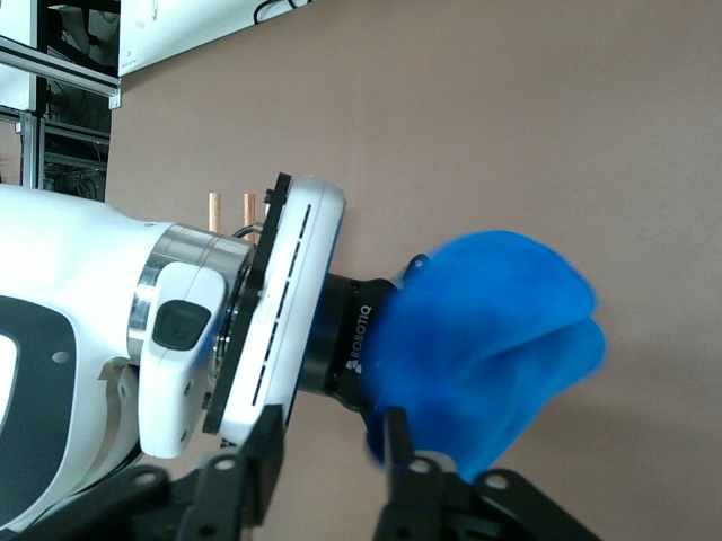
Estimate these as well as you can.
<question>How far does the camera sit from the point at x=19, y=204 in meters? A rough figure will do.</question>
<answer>0.19</answer>
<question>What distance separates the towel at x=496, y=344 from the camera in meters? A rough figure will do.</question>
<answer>0.15</answer>
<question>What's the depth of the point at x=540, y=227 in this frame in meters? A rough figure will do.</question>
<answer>0.48</answer>
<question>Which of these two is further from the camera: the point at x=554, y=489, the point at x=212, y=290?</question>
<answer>point at x=554, y=489</answer>
